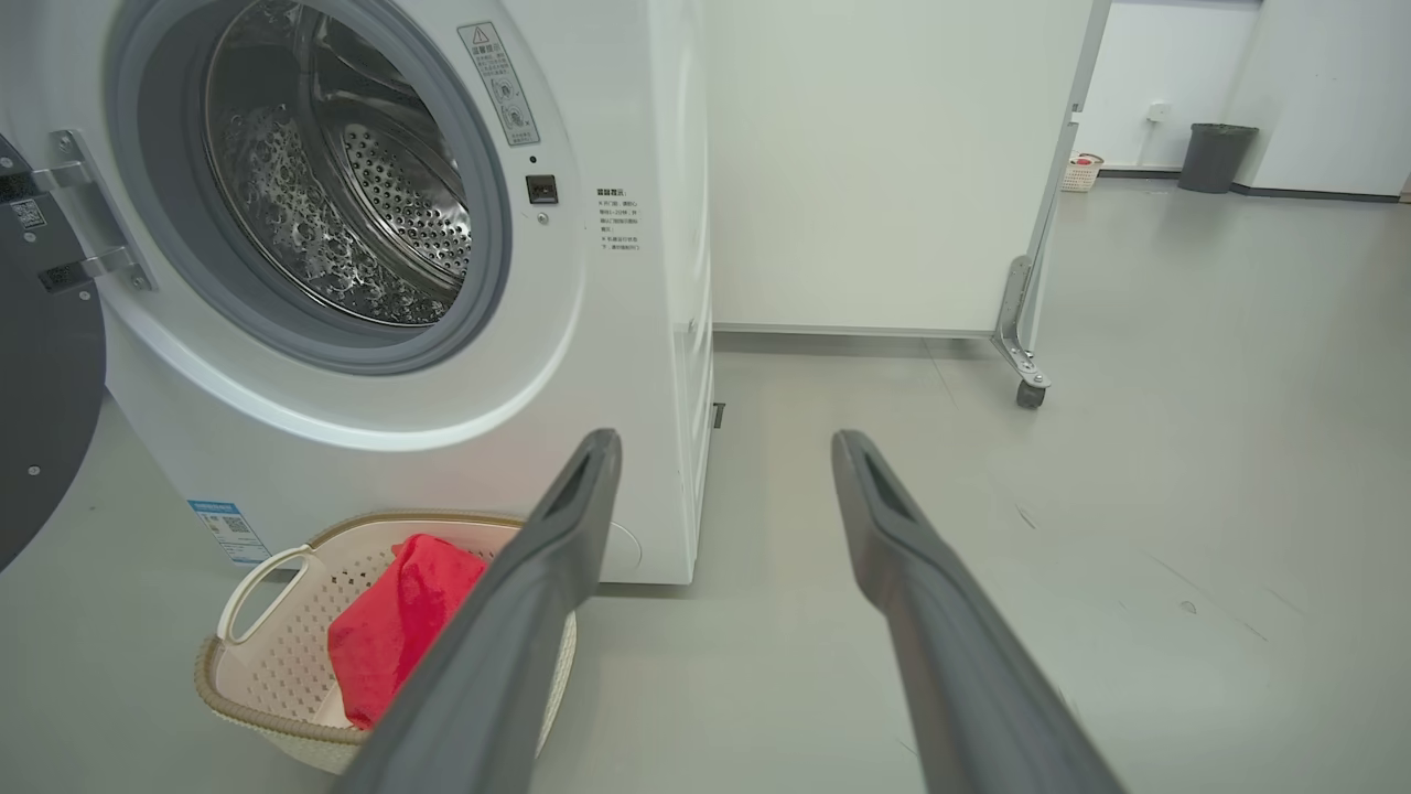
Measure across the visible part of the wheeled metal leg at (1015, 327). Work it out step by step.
True size ≈ 27.5 cm
Edges: (1008, 272), (1026, 407)
Size in pixels = √((1026 − 1008)² + (407 − 272)²) = 136 px
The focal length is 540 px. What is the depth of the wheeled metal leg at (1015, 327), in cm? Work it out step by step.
Distance = focal length × true size / size in pixels = 540 × 27.5 / 136 = 109.2 cm
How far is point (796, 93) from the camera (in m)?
0.92
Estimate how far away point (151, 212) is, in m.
0.45
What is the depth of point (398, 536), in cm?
60.0
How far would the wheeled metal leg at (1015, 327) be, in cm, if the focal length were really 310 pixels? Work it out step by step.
Distance = focal length × true size / size in pixels = 310 × 27.5 / 136 = 62.7 cm
